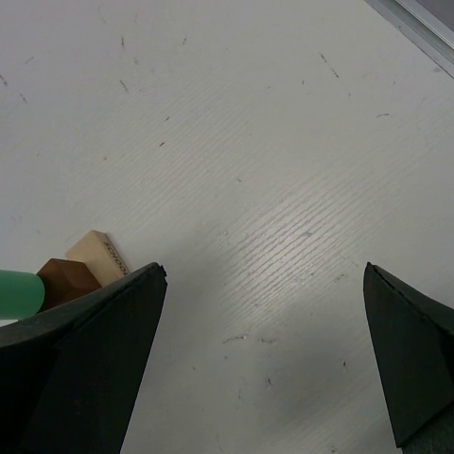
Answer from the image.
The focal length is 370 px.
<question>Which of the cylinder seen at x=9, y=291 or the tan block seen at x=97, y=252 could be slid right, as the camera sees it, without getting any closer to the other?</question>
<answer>the tan block</answer>
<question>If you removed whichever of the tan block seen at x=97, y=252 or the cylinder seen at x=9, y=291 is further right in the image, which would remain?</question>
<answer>the cylinder</answer>
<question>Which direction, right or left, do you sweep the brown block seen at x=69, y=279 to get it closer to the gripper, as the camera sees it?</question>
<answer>right</answer>
